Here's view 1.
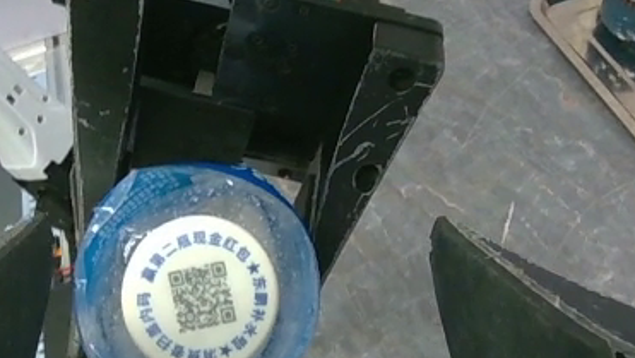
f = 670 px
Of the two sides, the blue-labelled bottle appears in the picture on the left.
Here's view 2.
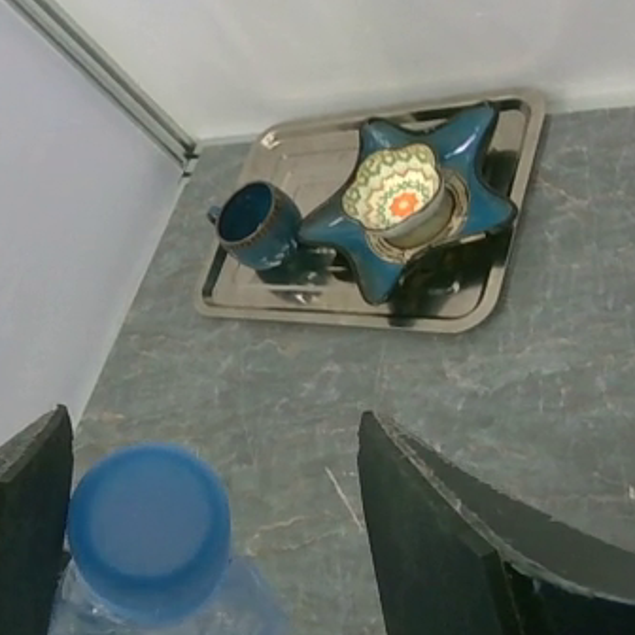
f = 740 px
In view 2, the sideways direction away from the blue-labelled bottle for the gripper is right.
